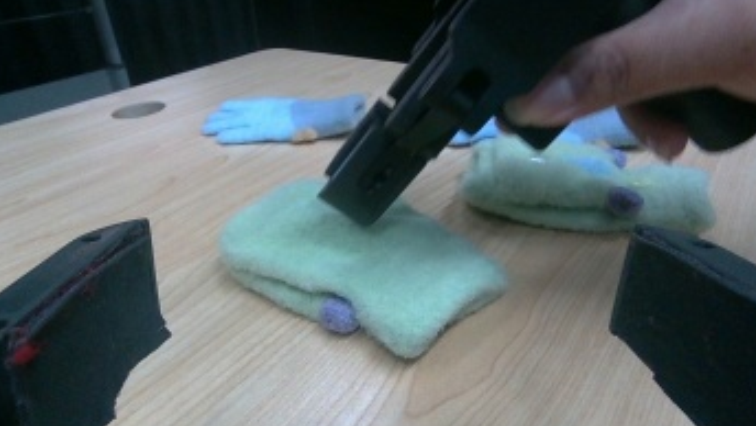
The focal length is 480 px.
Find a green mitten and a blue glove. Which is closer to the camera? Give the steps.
Green mitten: pixel (565, 187), depth ≈ 22.8 cm
Blue glove: pixel (253, 119), depth ≈ 37.9 cm
Compare the depths: 22.8 < 37.9
Closer to the camera: green mitten
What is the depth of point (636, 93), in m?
0.142
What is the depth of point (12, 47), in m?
1.552
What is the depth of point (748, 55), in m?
0.130
